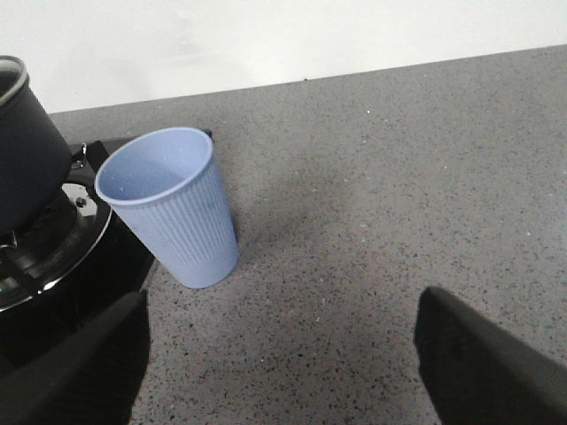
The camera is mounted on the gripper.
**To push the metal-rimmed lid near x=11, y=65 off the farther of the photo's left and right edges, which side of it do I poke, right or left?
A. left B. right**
A.

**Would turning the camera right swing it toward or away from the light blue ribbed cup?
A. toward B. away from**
B.

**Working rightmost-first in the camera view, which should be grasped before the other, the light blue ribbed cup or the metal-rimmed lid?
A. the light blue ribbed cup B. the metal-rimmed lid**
A.

